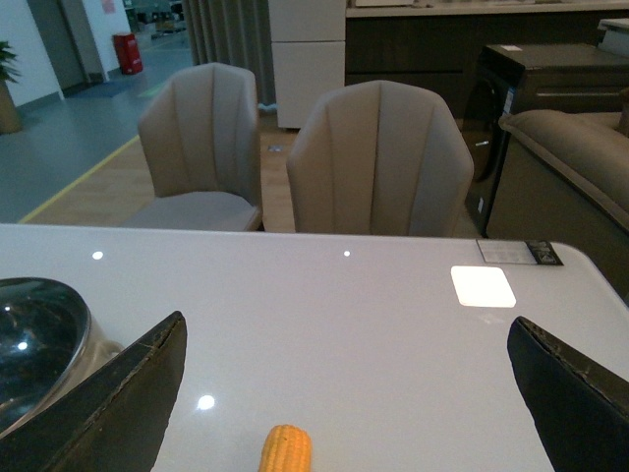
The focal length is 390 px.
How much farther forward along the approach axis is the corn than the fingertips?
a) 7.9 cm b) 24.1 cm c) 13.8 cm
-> c
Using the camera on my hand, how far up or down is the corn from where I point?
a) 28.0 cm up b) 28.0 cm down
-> b
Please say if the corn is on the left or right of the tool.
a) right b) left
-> b
